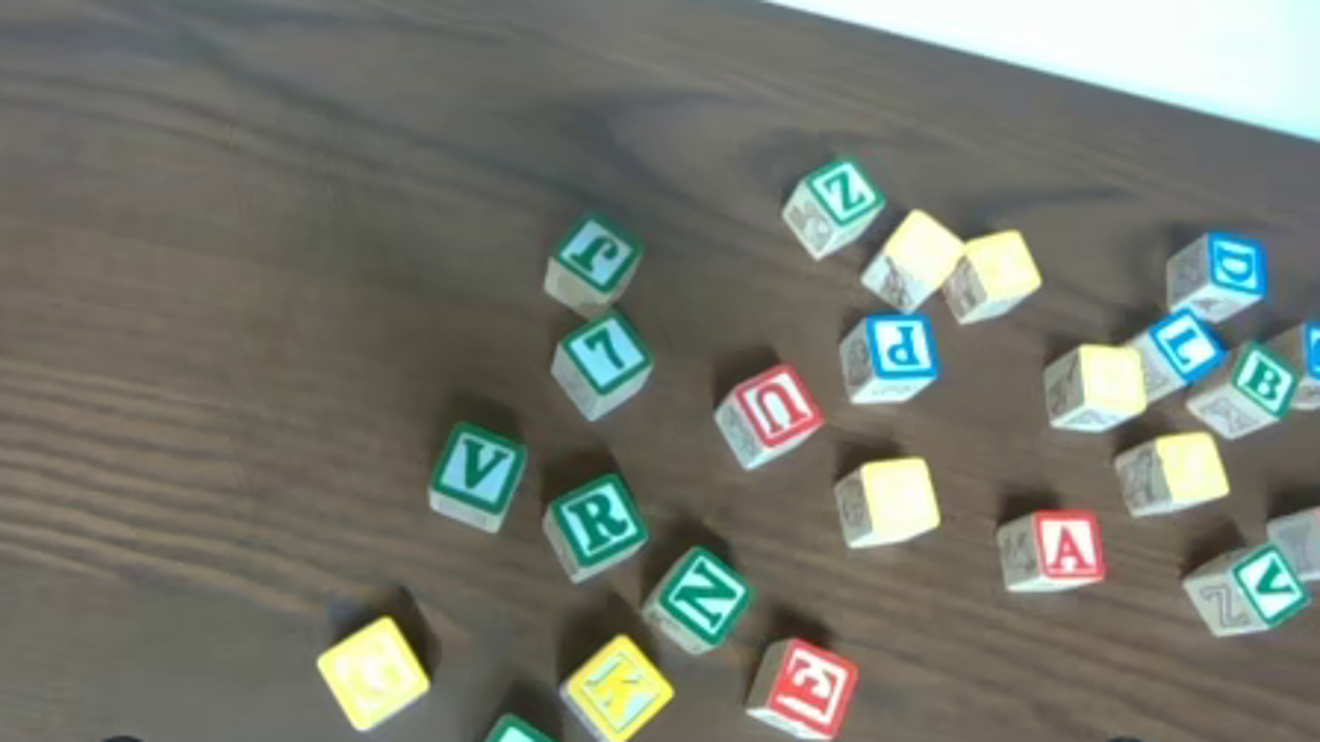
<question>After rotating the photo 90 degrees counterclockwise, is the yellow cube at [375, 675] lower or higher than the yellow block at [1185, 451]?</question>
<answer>lower</answer>
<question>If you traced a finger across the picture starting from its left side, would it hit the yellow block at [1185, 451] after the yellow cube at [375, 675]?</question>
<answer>yes</answer>
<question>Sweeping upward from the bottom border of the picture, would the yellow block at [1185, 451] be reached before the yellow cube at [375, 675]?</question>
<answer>no</answer>
